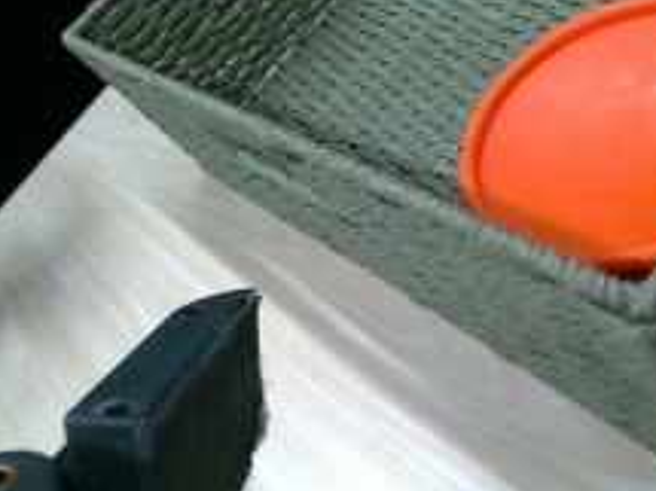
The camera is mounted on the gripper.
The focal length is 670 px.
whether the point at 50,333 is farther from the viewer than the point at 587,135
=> Yes.
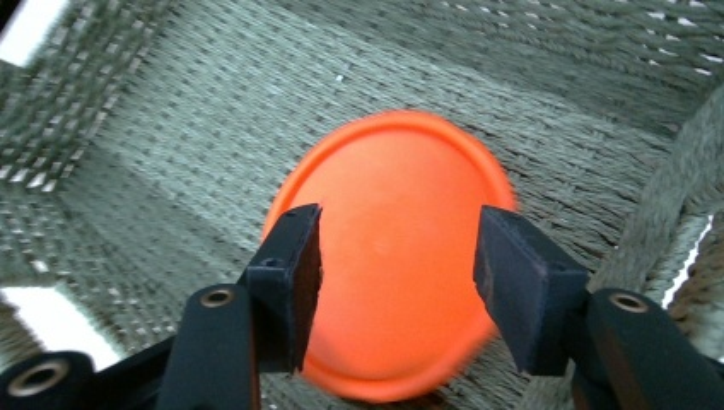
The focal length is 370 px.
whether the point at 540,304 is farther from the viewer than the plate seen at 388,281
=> No.
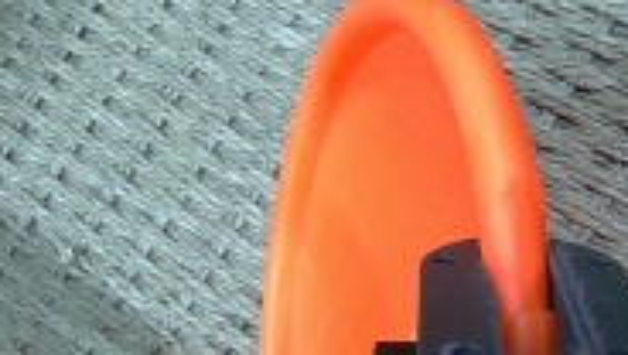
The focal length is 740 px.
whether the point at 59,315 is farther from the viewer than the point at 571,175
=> Yes.
